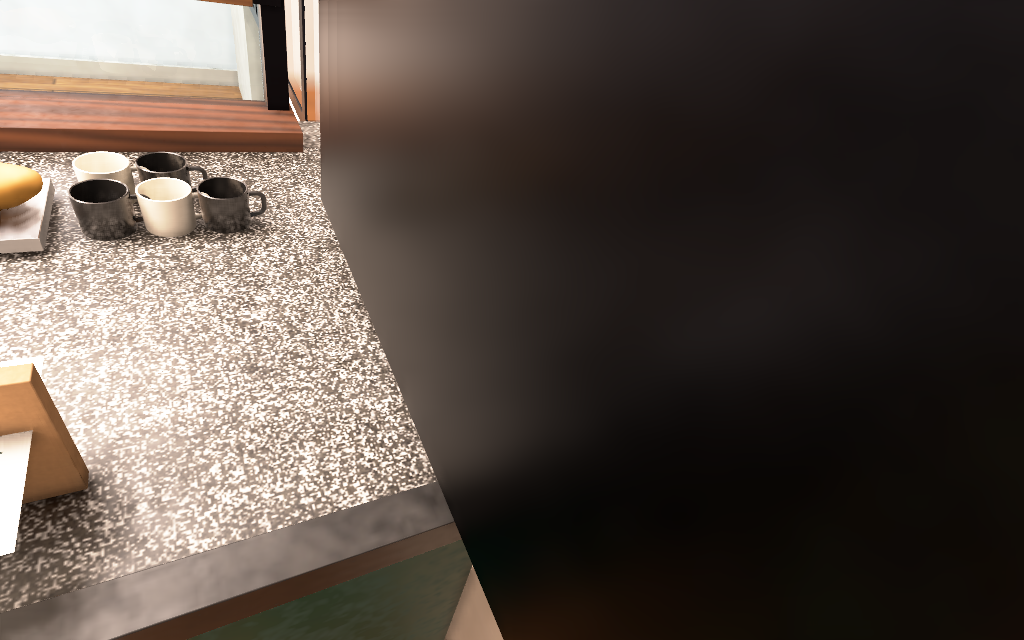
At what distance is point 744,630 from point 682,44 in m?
0.339

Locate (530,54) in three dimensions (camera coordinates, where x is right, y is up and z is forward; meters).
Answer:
(0.015, 0.212, 0.425)

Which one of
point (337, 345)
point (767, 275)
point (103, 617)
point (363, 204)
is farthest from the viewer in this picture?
point (337, 345)

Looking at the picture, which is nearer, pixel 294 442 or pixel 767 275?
pixel 767 275

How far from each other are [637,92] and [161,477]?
2.642 ft

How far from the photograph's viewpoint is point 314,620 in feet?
3.512

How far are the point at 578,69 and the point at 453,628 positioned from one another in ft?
4.974

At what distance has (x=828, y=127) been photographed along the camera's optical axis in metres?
0.232

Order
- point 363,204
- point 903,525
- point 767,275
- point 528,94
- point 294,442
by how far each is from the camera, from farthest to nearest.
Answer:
1. point 363,204
2. point 294,442
3. point 528,94
4. point 767,275
5. point 903,525

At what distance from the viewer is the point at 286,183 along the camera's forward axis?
4.611 ft

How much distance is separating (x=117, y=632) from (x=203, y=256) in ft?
2.470

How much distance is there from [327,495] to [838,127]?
77.9cm

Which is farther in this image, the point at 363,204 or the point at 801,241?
the point at 363,204

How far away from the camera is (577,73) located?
0.377 meters

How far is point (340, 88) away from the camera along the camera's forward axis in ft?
3.211

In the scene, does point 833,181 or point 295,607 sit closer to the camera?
point 833,181

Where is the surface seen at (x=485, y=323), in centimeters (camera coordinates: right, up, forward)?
(-2.8, -0.4, 57.2)

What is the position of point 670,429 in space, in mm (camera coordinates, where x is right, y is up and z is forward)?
(103, -71, 346)

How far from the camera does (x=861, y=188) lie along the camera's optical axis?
0.735 feet

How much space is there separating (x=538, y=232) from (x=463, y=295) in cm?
18.5

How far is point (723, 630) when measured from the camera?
330 mm

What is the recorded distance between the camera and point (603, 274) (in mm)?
384

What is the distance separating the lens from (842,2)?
0.220 metres
